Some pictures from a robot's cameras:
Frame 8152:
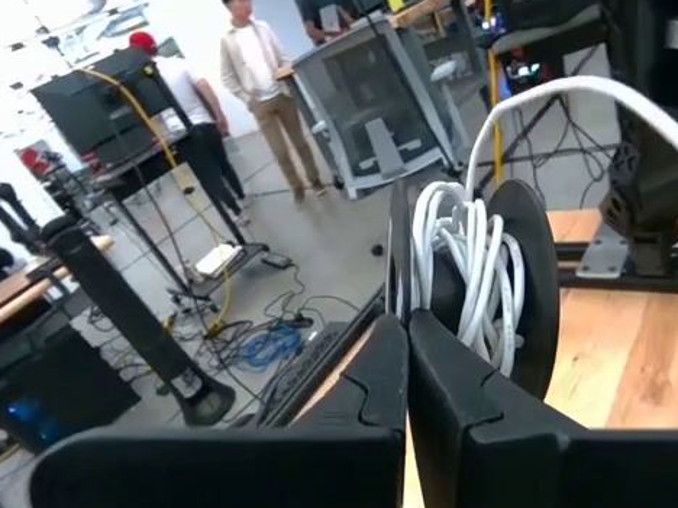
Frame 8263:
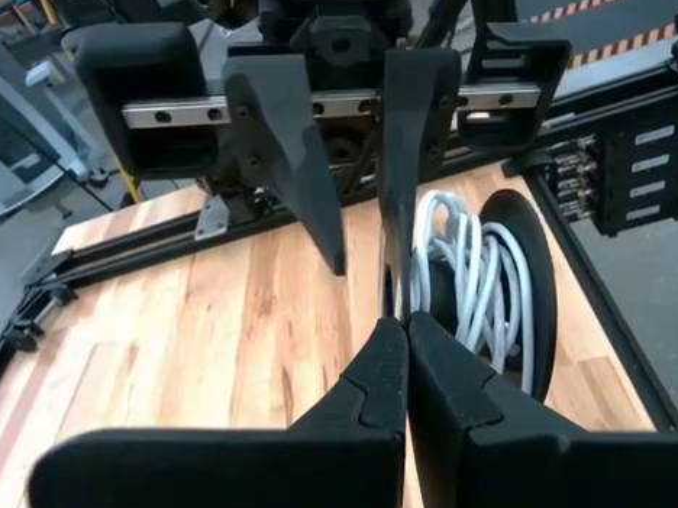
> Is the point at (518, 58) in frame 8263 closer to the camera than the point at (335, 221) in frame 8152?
yes
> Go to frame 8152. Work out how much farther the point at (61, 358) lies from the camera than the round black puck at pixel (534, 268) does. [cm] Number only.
219
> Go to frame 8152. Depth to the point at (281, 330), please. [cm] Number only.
238
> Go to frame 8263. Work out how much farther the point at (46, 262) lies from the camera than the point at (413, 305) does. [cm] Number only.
67
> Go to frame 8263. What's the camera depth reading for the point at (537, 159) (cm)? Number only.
57
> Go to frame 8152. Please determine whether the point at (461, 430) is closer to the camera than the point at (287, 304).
yes
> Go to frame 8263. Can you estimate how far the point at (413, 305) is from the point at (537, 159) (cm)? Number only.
53
